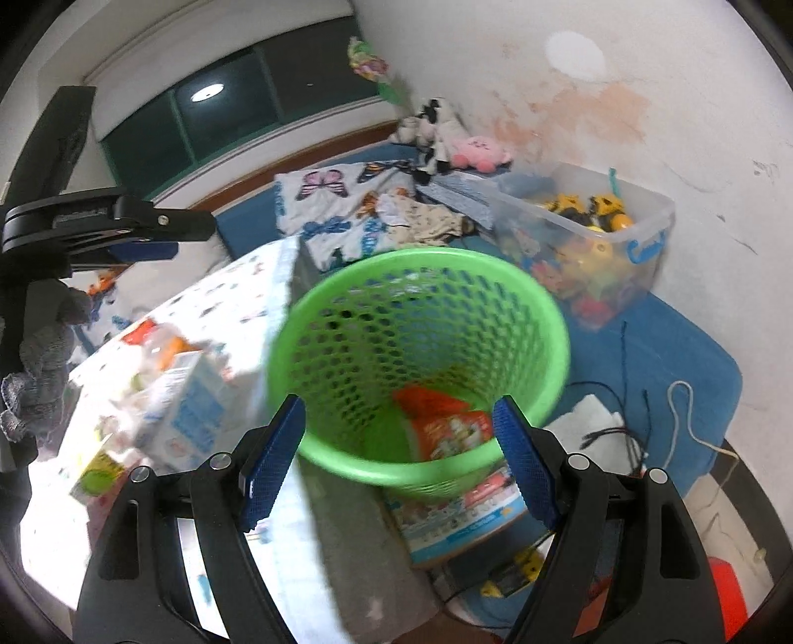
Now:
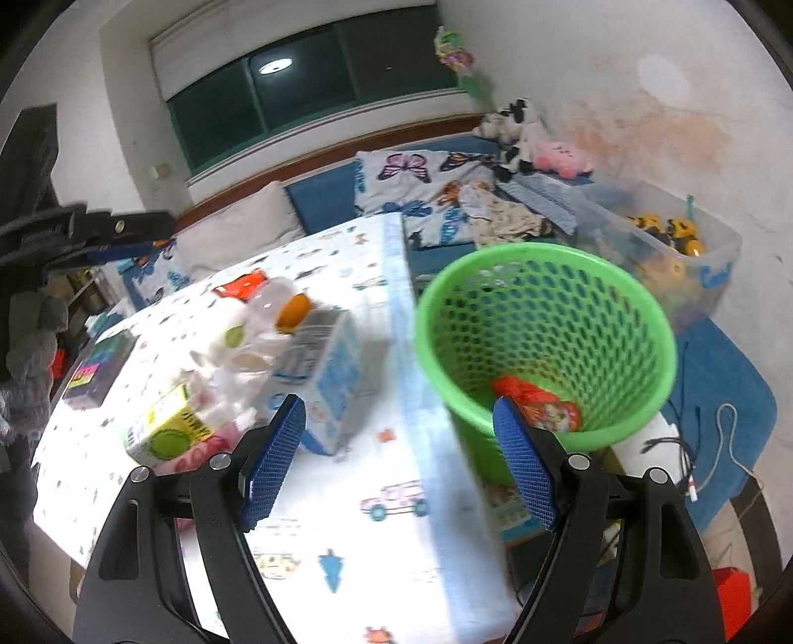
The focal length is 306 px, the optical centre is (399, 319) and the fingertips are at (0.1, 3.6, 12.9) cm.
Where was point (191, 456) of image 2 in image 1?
[110, 492]
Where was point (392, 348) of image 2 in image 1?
[261, 379]
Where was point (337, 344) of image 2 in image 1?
[191, 384]
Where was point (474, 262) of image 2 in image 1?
[342, 279]
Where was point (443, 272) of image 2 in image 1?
[307, 296]
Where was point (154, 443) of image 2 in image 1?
[85, 482]
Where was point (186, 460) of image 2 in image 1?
[106, 496]
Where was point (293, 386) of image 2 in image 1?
[155, 425]
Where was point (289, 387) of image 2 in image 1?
[152, 426]
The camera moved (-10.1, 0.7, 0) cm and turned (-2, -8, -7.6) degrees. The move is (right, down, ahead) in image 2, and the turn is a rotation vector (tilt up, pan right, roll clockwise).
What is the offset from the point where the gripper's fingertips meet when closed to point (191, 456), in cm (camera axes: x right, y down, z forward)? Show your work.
Same point in image 1: (110, 492)
Lens distortion: too large to triangulate
Depth by eye ~ 20.8 cm
Right of the camera ~ -18.9 cm
Down from the camera ~ 12.4 cm
From the fingertips = (right, down, depth) - fingertips = (-18.9, 12.4, 20.8) - (0.1, 3.6, 12.9) = (-19.0, 8.8, 7.9) cm
Would the fingertips close on that exact spot? no
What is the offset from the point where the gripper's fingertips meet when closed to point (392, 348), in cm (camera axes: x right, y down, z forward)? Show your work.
Same point in image 1: (261, 379)
Lens distortion: too large to triangulate
Depth by eye ~ 29.8 cm
Right of the camera = (x - centre x) * depth / focal length = (392 - 399) * 29.8 / 306 = -0.7 cm
Down from the camera = (y - centre y) * depth / focal length = (348 - 319) * 29.8 / 306 = 2.8 cm
From the fingertips = (right, down, depth) - fingertips = (-0.7, 2.8, 29.8) - (0.1, 3.6, 12.9) = (-0.8, -0.8, 16.9) cm
Would the fingertips close on that exact spot? no
